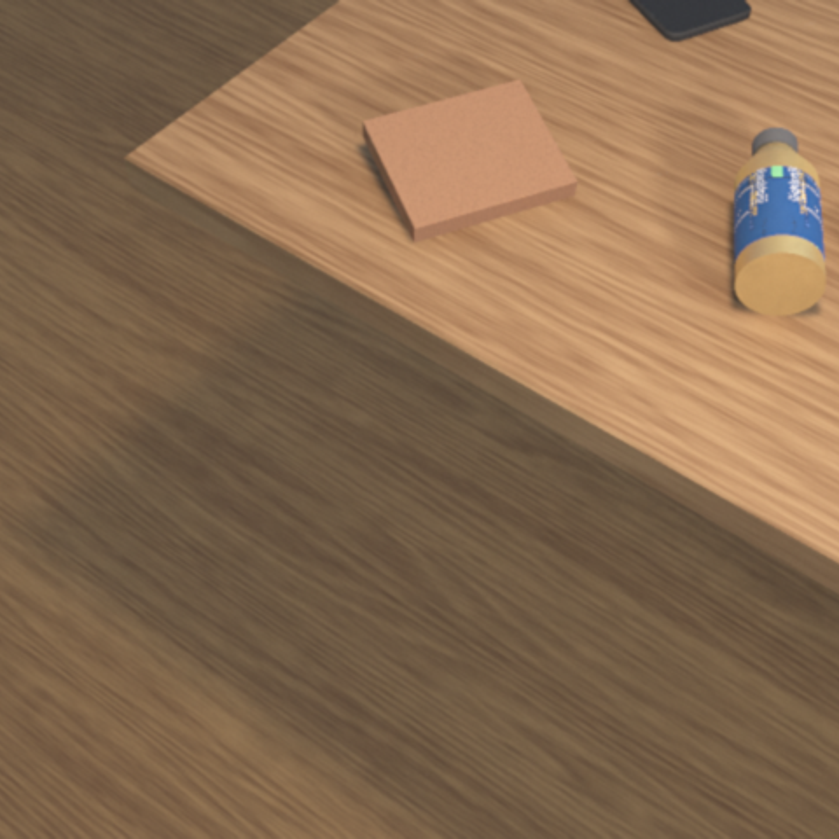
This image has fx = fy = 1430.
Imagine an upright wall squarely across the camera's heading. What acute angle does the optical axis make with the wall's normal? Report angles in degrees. approx. 51°
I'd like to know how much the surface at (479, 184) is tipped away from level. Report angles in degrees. approx. 10°
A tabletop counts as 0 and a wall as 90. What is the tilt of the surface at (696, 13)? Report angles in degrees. approx. 0°
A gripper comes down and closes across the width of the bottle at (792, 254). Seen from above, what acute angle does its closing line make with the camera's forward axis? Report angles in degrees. approx. 83°
